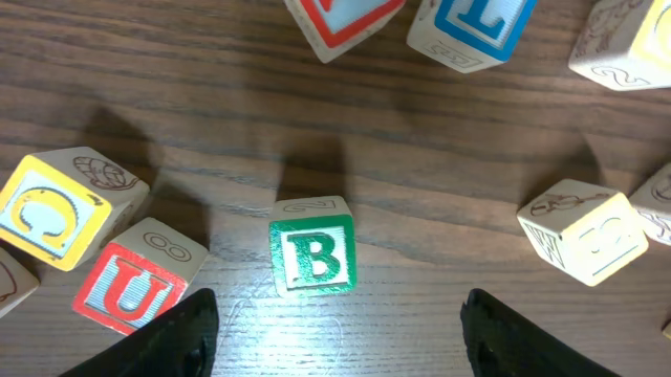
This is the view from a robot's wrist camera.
1. What left-right shift would put the TCP in line with the block at (579, 221)? Round it.
9 cm right
2. Forward distance along the gripper's pointing direction, fingertips to the green cube? Round it.
Roughly 3 cm
3. Would the hand remain short of the block at (579, 221) following a 2 cm forward move along its axis?
Yes
